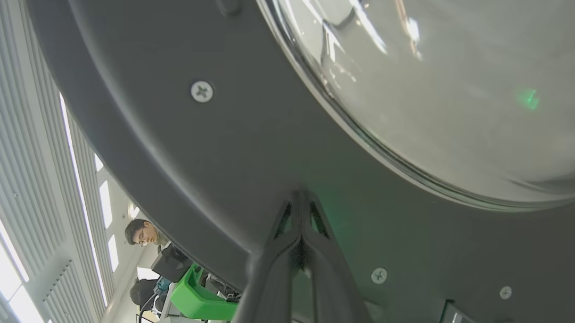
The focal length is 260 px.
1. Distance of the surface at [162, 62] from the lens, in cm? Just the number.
9.7
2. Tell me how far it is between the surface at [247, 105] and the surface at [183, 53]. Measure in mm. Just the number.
29
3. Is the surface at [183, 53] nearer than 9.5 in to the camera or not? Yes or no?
yes
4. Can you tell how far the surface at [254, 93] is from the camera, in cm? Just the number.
10.1
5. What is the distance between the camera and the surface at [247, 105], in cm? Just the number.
10.2
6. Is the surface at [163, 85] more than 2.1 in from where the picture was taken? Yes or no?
yes
